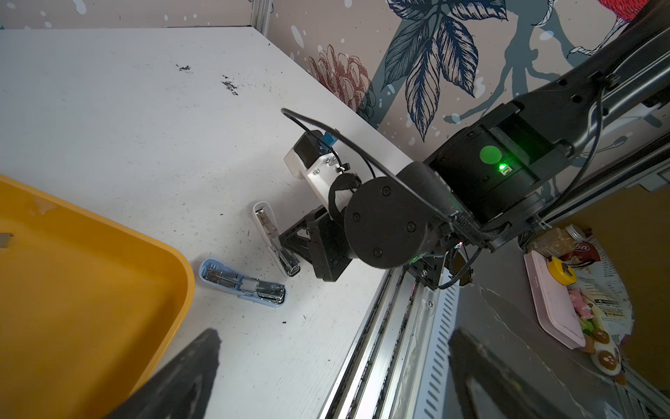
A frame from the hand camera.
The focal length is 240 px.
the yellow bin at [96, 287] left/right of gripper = left
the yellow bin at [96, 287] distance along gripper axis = 4.9 inches
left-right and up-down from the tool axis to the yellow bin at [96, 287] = 9.7 inches left, 3.7 inches down
